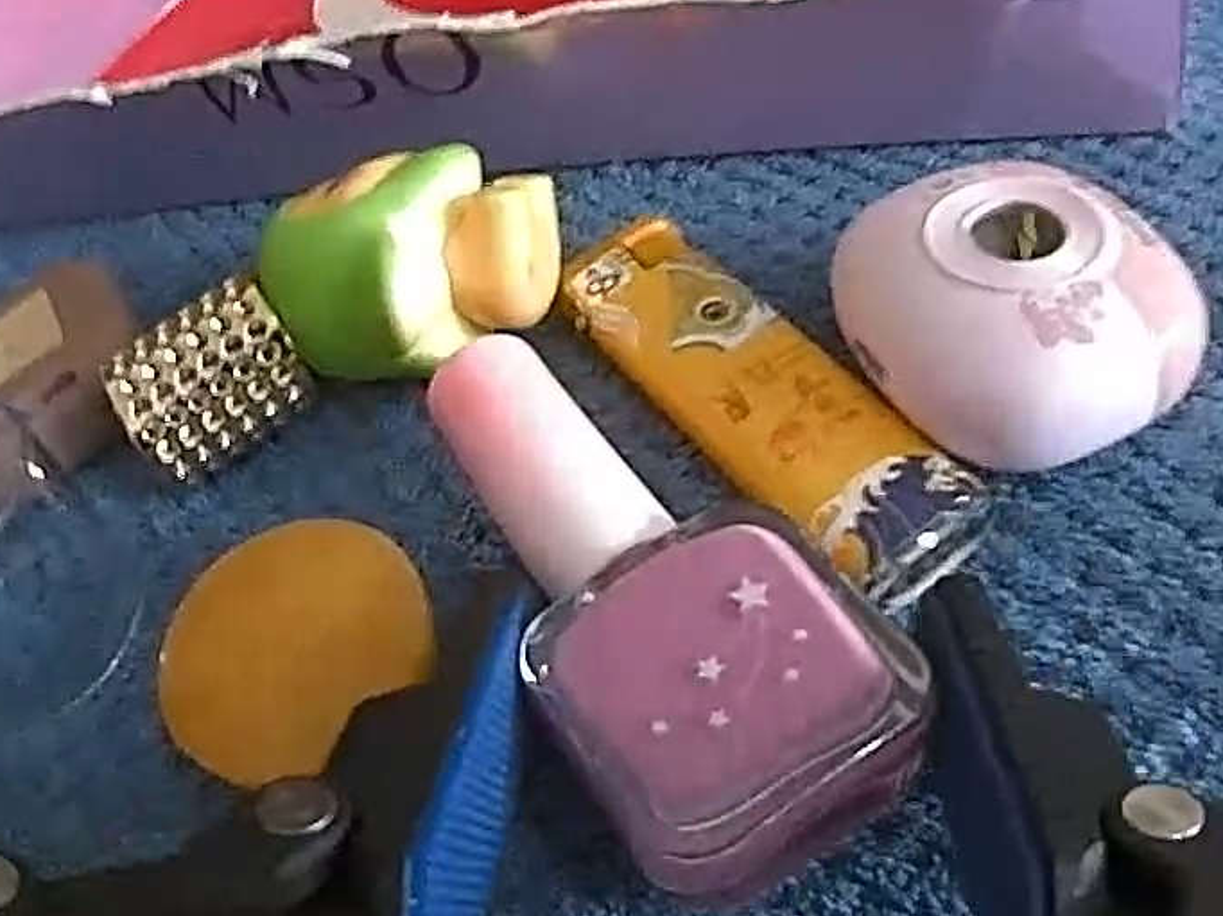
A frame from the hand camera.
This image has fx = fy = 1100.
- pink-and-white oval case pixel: x=1017, y=316
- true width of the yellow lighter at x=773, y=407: 0.9 inches
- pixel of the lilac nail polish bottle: x=702, y=674
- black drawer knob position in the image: no black drawer knob in this image
